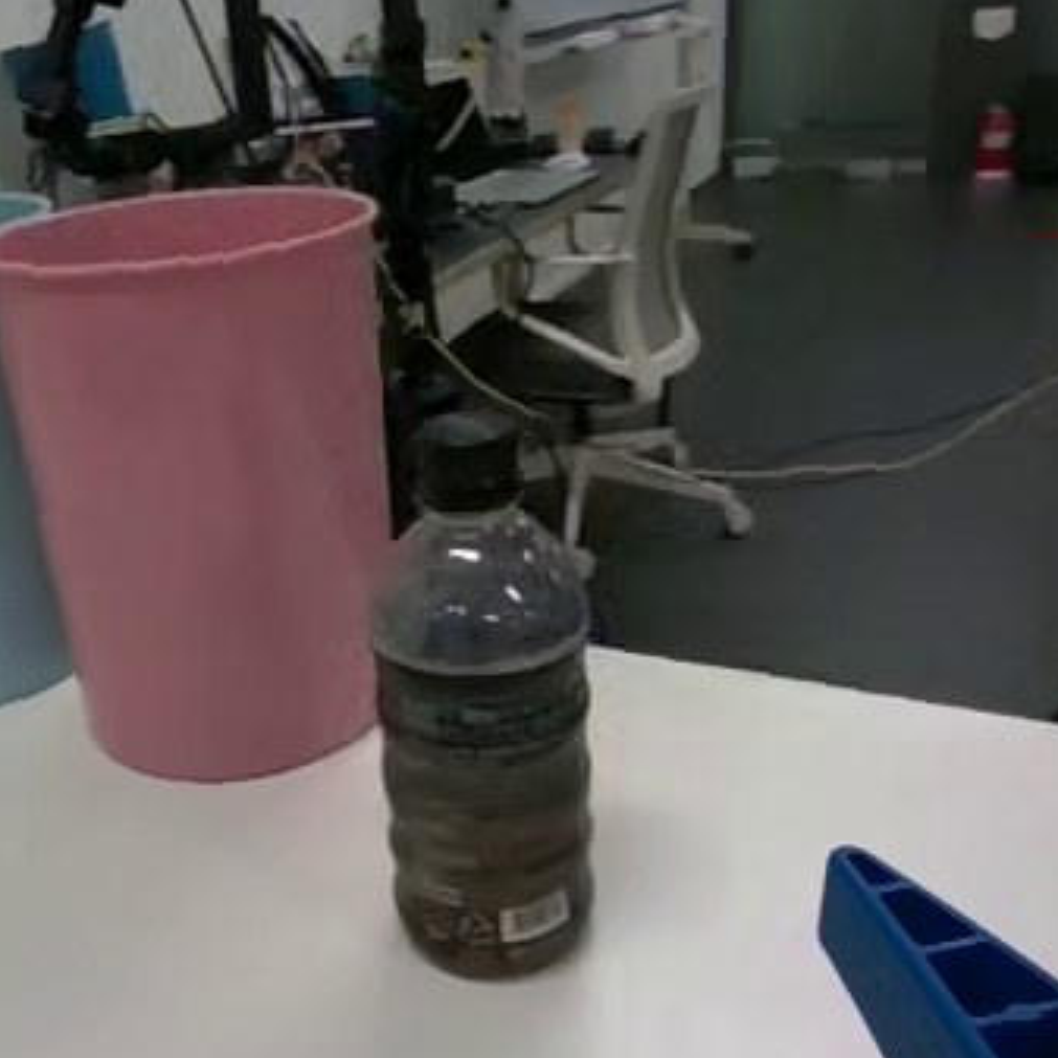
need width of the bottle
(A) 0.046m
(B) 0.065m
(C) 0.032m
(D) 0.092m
(B) 0.065m

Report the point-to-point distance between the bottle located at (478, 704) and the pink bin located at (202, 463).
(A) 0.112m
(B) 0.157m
(B) 0.157m

